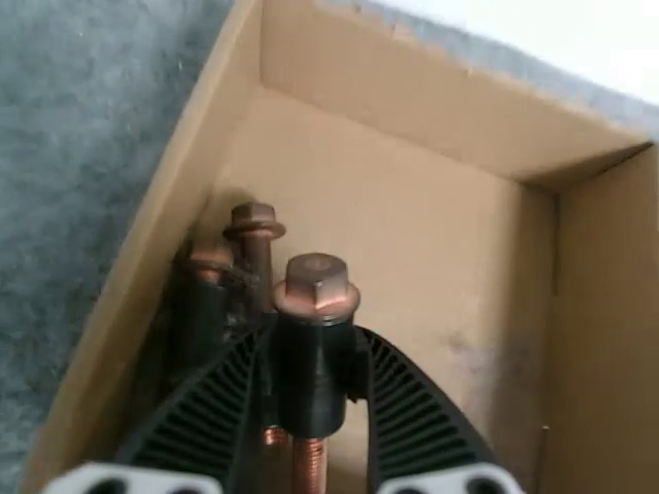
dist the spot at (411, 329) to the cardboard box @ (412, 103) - 8.4cm.
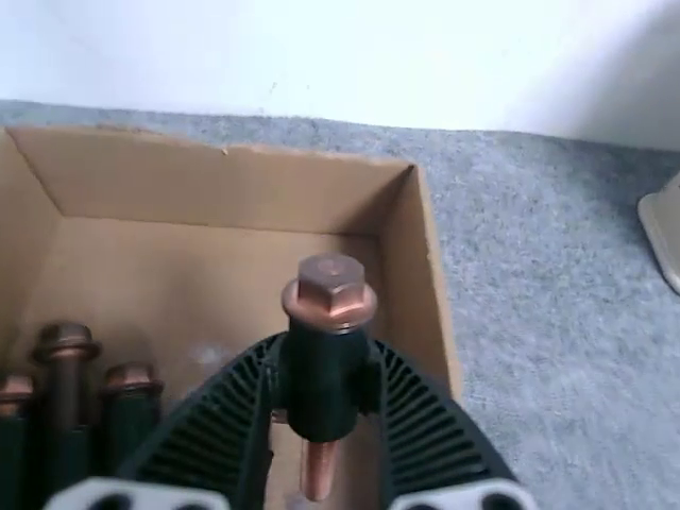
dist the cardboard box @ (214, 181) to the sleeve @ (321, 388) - 10.7cm.
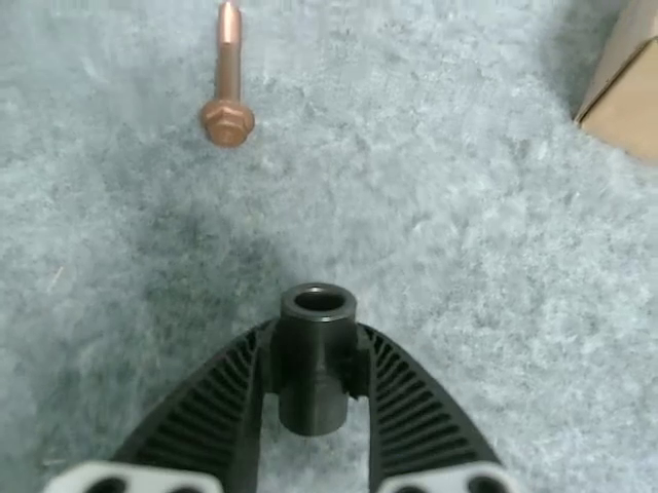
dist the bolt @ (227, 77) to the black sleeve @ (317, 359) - 13.3cm.
